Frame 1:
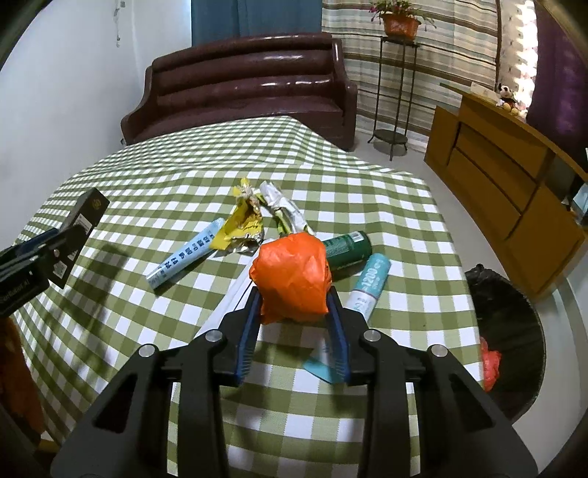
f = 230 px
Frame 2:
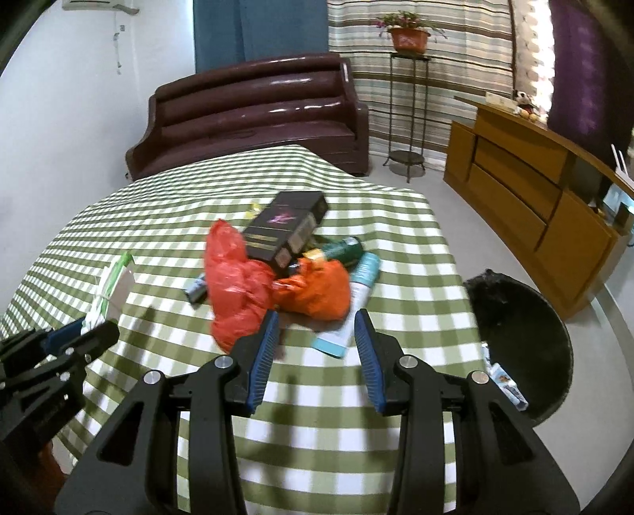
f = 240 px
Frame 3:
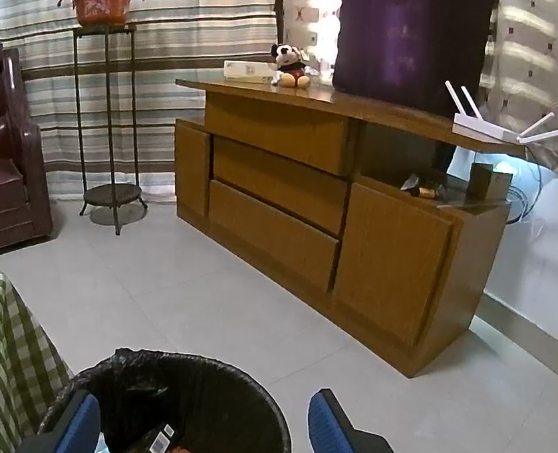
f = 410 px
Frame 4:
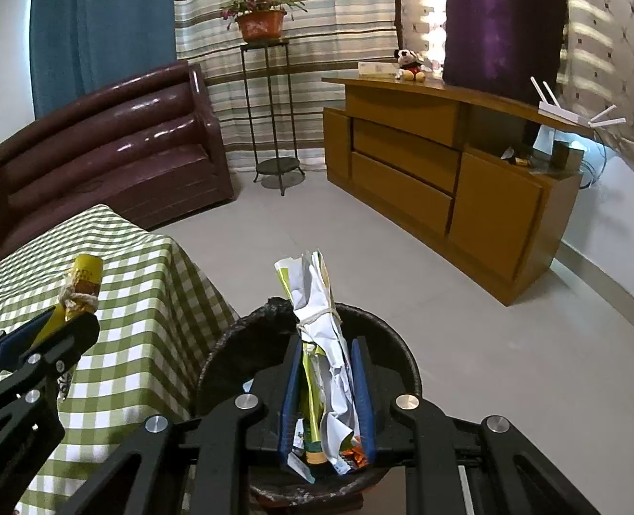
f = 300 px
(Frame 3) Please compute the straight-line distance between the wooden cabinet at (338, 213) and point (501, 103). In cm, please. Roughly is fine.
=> 66 centimeters
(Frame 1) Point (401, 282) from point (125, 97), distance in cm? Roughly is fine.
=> 268 centimeters
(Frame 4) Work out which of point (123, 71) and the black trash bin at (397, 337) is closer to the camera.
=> the black trash bin at (397, 337)
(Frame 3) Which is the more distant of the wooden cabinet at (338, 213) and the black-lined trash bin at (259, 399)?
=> the wooden cabinet
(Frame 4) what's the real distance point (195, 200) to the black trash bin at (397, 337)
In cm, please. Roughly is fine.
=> 159 centimeters
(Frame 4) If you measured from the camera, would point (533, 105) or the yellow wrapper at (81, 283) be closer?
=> the yellow wrapper at (81, 283)
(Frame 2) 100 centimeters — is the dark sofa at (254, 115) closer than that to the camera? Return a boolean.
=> false
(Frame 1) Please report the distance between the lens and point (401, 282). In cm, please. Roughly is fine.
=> 15 centimeters
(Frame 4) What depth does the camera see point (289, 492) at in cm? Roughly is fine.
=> 17 centimeters
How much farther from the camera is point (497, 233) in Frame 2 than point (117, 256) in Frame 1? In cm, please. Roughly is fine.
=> 91 centimeters
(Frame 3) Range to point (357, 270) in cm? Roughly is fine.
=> 114 centimeters
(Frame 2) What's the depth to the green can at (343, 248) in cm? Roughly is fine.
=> 20 centimeters
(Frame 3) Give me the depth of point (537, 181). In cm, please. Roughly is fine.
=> 112 centimeters
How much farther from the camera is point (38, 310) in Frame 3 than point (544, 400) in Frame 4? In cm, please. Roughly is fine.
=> 58 centimeters
